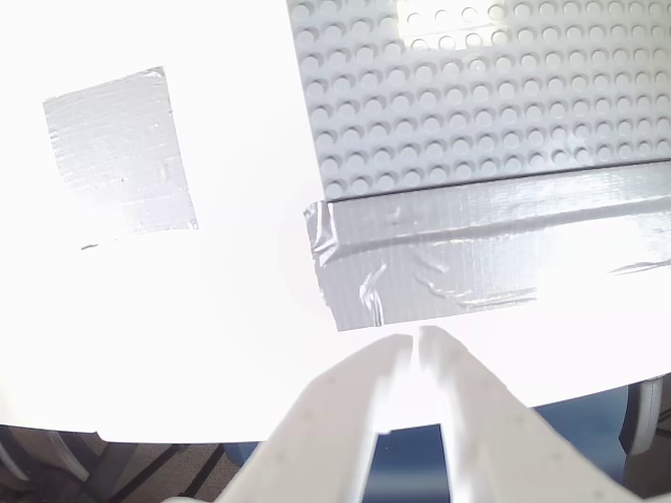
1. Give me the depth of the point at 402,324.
~201 millimetres
